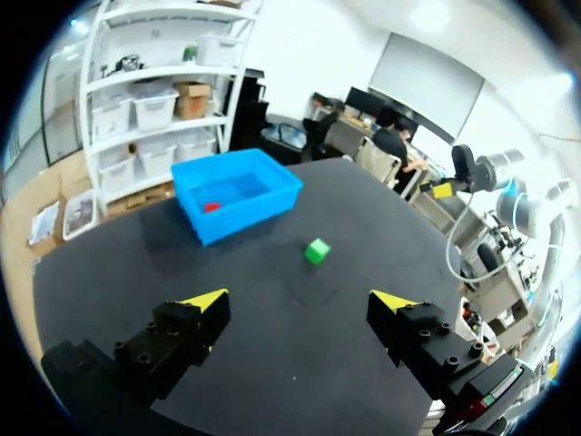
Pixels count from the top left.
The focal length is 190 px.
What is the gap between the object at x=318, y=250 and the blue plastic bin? About 9.4 centimetres.
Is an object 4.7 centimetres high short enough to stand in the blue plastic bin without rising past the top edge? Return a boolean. True
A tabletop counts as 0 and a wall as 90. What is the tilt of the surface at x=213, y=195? About 3 deg.
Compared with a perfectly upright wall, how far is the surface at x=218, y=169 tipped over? About 4 deg.
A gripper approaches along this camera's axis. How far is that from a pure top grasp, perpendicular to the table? About 50 deg.
